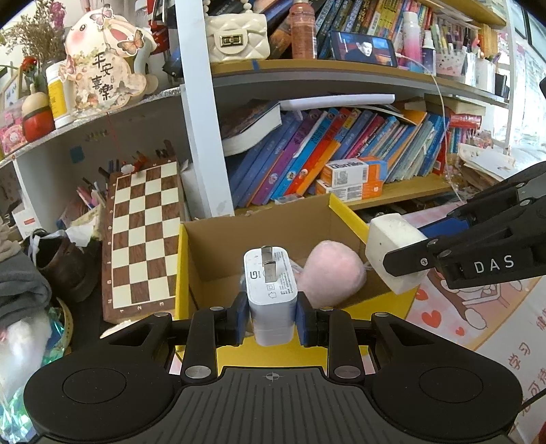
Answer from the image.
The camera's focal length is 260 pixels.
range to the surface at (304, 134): 18.8 inches.
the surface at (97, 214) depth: 17.5 inches.
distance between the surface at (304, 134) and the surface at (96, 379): 19.8 inches.
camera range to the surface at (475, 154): 22.8 inches.
